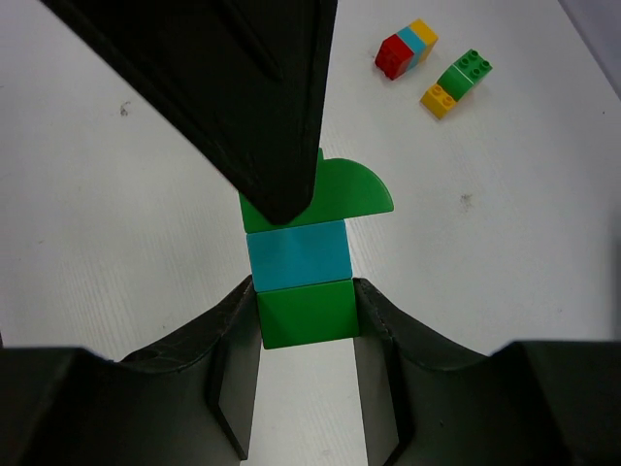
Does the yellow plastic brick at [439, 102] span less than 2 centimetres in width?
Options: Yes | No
No

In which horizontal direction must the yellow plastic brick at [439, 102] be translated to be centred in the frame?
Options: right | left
left

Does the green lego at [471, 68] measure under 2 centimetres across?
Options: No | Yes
No

